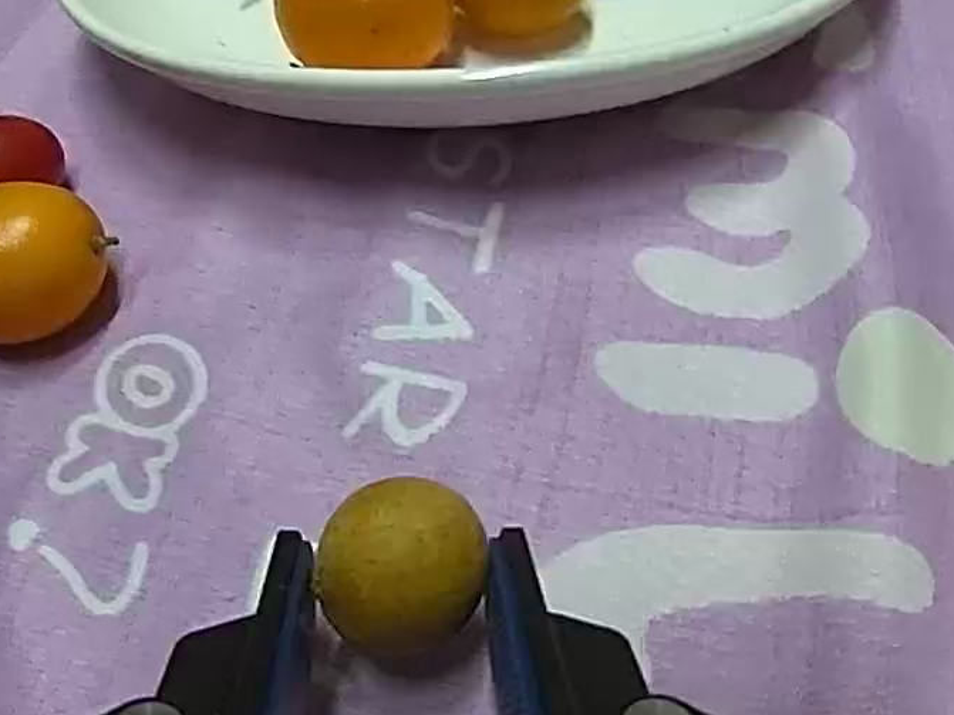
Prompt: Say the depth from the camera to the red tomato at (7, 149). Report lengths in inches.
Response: 7.5

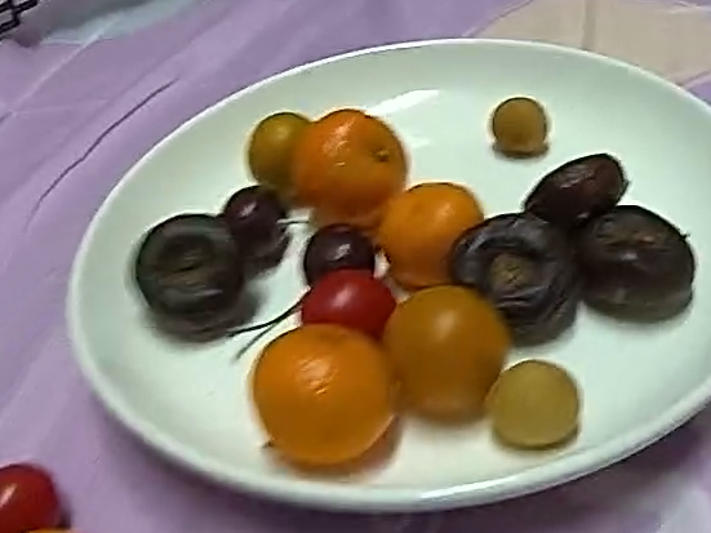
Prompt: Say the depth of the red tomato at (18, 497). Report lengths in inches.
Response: 8.5

